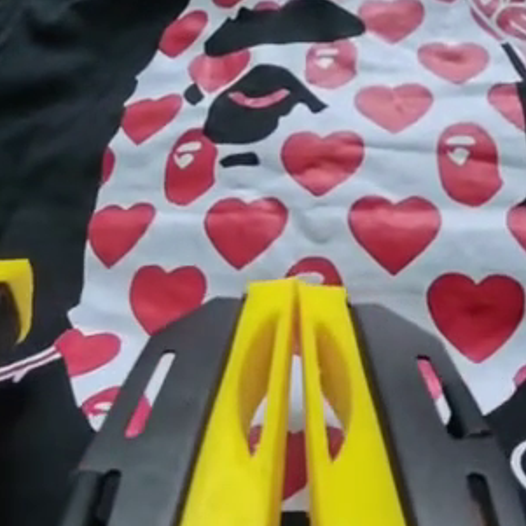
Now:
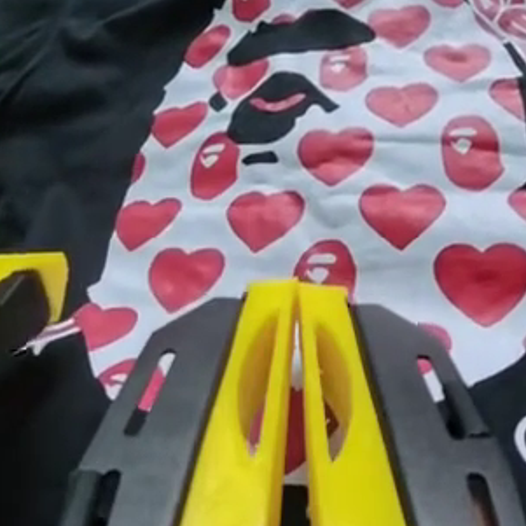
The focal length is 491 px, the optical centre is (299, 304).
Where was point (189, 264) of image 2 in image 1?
[169, 284]
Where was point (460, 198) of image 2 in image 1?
[456, 213]
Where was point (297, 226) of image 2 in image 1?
[281, 239]
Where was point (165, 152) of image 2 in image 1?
[136, 149]
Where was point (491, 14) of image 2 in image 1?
[489, 12]
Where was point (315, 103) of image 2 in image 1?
[300, 102]
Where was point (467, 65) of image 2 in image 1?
[464, 66]
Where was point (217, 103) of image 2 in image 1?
[193, 97]
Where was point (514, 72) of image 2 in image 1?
[513, 76]
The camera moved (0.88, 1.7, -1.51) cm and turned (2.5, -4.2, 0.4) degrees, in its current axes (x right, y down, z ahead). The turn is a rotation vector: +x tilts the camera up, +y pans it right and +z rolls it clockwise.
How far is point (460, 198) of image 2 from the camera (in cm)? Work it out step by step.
Same point in image 1: (456, 213)
Lens distortion: too large to triangulate
Depth by eye ≈ 20.9 cm
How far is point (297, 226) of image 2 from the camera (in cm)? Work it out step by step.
Same point in image 1: (281, 239)
Lens distortion: small
Without the rotation = (281, 239) rotated by (-2.5, 4.2, -0.4) degrees = (317, 261)
Shift in y = 261 − 226 = 35 px
Pixels from centre = 261 − 304 = -43 px
Depth = (focal length × move down − pixels from centre × move ahead) / shift = (491 × 1.7 − (-43) × (-1.51)) / 35 = (834.7 − 64.93) / 35 = 769.77 / 35 = 22.0 cm
